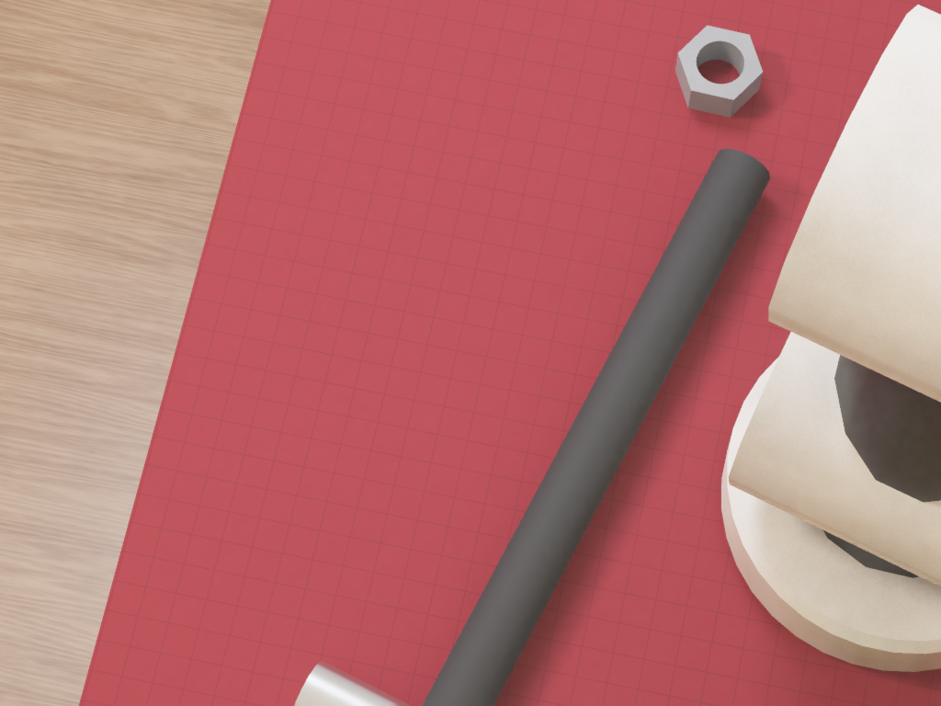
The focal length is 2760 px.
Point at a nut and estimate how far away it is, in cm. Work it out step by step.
Position in the image: (725, 51)
Edge pixels: (677, 62), (760, 80)
Size in the image = sqrt((760 - 677)^2 + (80 - 62)^2) = 85 px
Real size: about 3.6 cm
Distance from the camera = focal length * real size / size in the image = 2760 * 3.6 / 85 = 116.9 cm
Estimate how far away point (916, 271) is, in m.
0.811
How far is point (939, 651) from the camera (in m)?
1.064
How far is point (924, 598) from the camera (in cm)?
106.8
